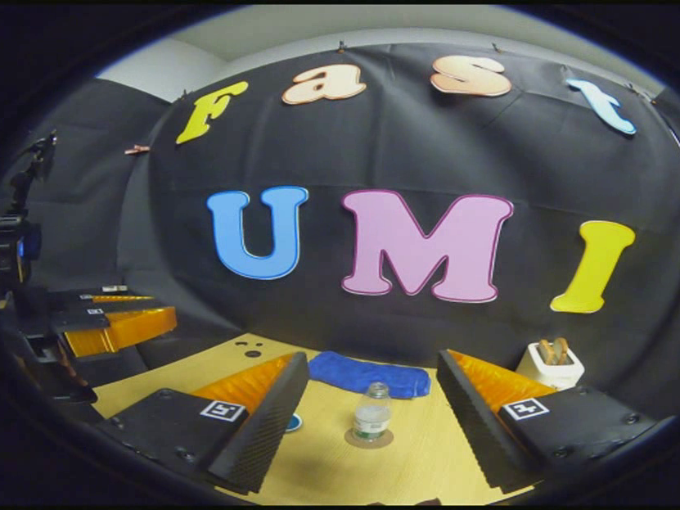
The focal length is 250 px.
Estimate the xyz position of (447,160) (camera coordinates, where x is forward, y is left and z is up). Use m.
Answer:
(0.442, -0.213, 0.230)

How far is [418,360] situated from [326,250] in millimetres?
425

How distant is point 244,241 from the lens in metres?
0.67

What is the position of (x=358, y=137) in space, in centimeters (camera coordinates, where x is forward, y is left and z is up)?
(49.1, -3.1, 29.7)

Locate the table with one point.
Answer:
[412, 464]

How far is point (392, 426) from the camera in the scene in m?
0.43

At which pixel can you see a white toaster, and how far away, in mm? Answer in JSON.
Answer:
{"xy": [551, 373], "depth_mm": 337}

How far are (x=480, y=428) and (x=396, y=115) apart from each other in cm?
58.4

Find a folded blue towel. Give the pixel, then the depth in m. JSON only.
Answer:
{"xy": [369, 376], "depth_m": 0.632}

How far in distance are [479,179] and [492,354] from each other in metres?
0.51

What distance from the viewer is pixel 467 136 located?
410 mm

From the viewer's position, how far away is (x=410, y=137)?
45.3 cm

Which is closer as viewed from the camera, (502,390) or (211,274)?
(502,390)

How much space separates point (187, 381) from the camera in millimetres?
563

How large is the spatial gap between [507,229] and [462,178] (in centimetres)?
15.6

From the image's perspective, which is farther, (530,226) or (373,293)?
(373,293)

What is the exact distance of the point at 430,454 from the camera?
308 millimetres

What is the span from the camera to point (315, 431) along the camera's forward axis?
0.41m

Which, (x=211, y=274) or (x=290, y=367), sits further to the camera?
(x=211, y=274)

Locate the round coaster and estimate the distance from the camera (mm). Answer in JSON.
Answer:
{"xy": [369, 439], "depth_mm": 365}

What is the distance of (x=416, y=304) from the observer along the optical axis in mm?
554
